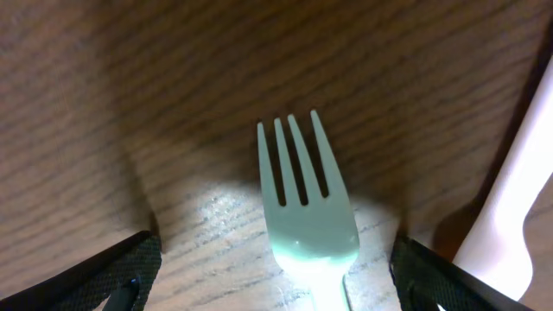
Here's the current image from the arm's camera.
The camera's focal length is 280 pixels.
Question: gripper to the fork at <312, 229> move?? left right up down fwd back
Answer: right by 0.4 inches, then up by 0.7 inches, then back by 0.3 inches

